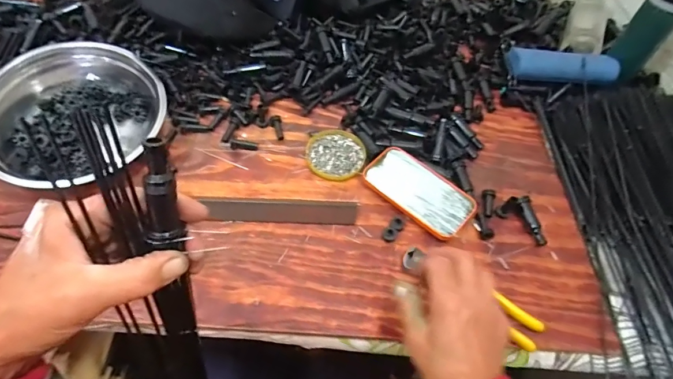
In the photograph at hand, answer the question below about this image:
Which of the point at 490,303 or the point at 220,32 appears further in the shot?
the point at 220,32

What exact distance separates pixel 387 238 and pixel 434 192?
9.9cm

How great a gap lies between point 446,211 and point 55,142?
1.726 feet

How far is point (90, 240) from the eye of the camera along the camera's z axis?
236 mm

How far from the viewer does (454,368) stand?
31.6 cm

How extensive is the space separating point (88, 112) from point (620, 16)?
39.03 inches

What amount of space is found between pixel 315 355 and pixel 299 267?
23.8cm

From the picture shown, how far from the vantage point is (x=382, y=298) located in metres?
0.457

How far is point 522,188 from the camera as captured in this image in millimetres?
560

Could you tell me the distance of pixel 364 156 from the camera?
562mm

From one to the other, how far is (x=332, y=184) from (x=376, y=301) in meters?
0.168

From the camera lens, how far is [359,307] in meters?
0.450

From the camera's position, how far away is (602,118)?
60.0 cm

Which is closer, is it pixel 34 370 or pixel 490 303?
pixel 34 370

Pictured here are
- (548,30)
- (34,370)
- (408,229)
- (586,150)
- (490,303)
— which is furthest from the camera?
(548,30)

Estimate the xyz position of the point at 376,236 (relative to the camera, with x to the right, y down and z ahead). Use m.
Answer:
(0.050, 0.060, 0.503)

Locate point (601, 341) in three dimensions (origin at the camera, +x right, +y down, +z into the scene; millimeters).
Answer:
(299, 172, 451)

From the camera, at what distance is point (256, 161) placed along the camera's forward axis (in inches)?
21.72

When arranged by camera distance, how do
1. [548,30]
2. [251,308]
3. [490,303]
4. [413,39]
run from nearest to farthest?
[490,303] < [251,308] < [413,39] < [548,30]

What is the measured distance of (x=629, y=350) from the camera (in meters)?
0.472

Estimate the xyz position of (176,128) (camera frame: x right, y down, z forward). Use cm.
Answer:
(-23.4, -8.9, 56.7)

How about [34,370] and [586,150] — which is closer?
[34,370]

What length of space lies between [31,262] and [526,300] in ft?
1.561
